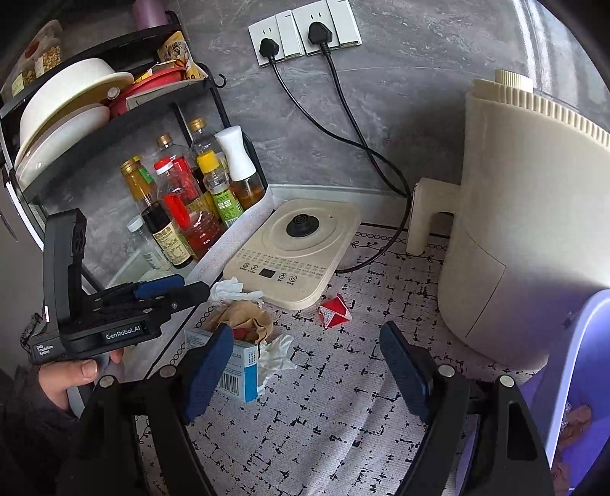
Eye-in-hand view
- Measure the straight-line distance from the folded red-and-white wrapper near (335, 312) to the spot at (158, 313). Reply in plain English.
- approx 20.8 centimeters
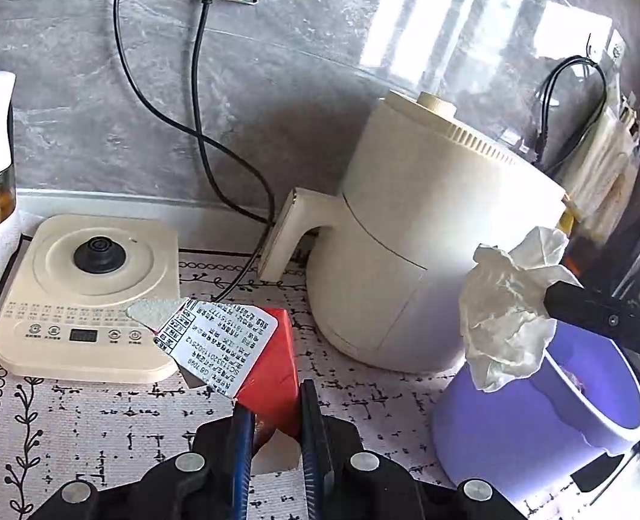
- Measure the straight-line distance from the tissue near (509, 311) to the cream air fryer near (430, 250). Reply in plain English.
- approx 15.7 centimeters
